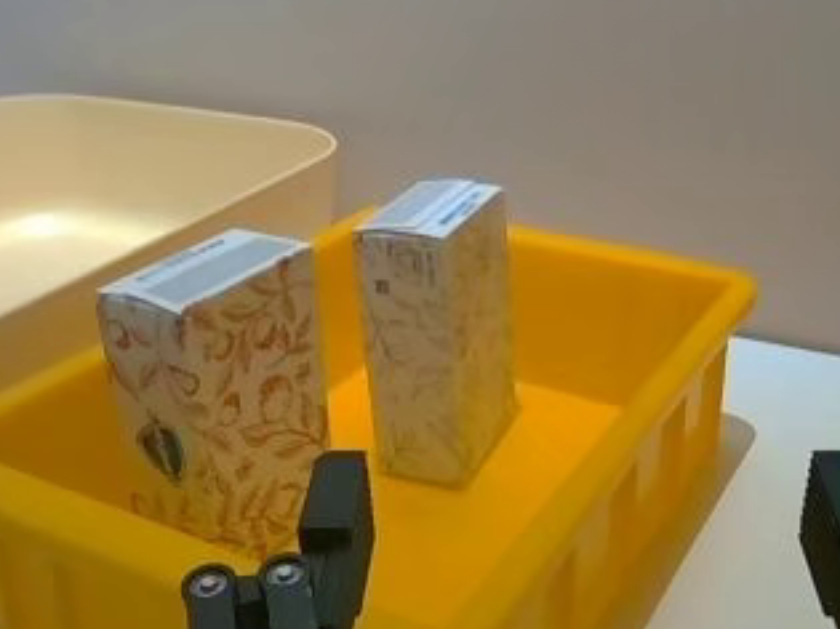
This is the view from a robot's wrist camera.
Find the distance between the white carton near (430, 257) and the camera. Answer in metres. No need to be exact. 0.35m.
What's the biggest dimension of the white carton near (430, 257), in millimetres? 111mm.
